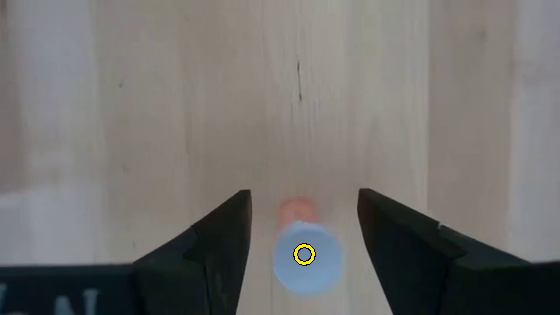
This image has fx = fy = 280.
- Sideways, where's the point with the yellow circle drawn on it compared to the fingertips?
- Left: 2 millimetres
